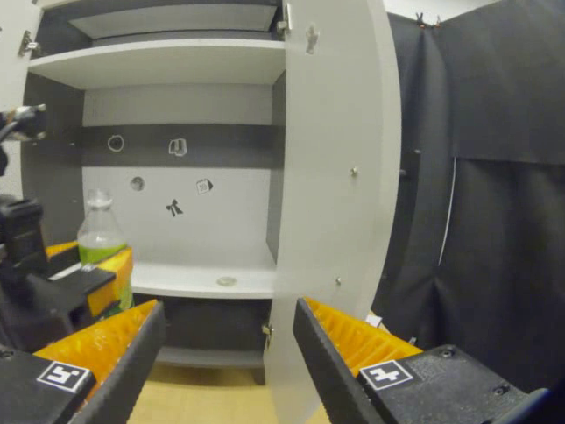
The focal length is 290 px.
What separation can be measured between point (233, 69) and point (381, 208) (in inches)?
18.73

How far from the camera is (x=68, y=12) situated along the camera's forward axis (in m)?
0.296

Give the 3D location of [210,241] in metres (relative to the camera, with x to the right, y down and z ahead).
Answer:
(-0.180, 0.086, 0.693)

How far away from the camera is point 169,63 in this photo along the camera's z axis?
0.425 metres

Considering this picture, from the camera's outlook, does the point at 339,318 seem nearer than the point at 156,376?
Yes

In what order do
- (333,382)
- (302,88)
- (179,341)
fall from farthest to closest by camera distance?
1. (179,341)
2. (302,88)
3. (333,382)

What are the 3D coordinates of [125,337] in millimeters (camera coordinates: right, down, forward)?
(-66, 66, 99)

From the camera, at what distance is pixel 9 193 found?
30.6 centimetres

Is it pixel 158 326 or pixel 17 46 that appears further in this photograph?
pixel 17 46

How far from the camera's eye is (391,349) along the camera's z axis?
0.096 meters

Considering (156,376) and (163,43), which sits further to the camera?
(156,376)

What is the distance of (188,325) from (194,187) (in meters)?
0.397

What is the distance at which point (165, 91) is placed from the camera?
1.893ft

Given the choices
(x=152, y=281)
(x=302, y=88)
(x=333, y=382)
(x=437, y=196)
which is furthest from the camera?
(x=437, y=196)

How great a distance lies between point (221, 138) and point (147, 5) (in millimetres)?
398

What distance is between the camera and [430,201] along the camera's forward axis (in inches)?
40.85

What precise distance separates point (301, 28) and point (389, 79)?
223 millimetres

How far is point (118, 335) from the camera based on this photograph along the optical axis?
0.325 feet

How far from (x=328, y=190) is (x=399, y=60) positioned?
39.79 inches

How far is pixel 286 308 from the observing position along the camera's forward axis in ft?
1.293

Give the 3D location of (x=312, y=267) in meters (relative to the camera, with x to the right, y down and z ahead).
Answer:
(0.035, 0.069, 0.304)

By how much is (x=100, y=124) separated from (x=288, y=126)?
0.497m

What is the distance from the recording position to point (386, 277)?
44.42 inches
